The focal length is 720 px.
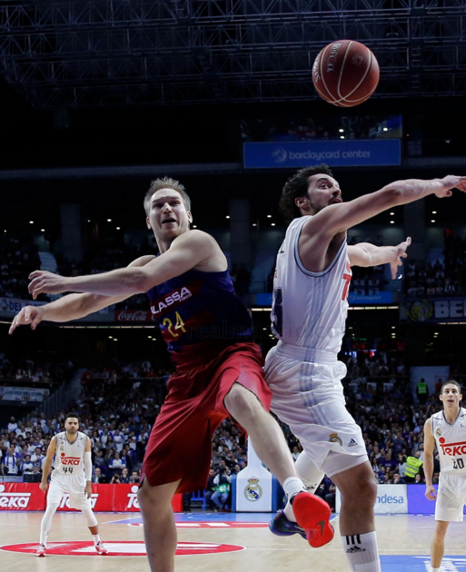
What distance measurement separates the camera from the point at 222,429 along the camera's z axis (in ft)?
80.2

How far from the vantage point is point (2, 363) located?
31.6m

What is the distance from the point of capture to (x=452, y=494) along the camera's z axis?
8.35 m

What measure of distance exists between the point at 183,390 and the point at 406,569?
215 inches

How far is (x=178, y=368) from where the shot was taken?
16.3 feet

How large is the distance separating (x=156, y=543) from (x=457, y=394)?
5471mm

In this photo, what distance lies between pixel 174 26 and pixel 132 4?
4.91 feet

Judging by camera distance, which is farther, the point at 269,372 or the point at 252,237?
the point at 252,237

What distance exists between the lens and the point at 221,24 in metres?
24.1

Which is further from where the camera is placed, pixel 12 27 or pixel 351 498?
pixel 12 27

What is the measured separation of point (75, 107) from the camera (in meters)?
28.5

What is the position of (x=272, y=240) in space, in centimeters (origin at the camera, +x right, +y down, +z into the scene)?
(209, -240, 3769)

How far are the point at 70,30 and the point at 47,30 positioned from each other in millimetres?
811

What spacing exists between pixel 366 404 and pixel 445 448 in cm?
1798

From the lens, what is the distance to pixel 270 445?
160 inches

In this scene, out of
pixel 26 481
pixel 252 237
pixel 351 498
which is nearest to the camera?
pixel 351 498

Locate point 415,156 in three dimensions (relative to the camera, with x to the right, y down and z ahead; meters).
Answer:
(7.72, -5.48, 30.52)

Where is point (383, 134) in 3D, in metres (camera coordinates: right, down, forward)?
(6.21, -6.23, 29.73)

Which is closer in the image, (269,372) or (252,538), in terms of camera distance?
(269,372)

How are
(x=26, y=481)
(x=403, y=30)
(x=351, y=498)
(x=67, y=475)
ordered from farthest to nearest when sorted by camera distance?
(x=403, y=30)
(x=26, y=481)
(x=67, y=475)
(x=351, y=498)

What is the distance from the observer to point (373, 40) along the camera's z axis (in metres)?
23.1

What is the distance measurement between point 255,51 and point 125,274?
22.4 meters

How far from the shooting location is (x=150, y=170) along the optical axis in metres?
31.0
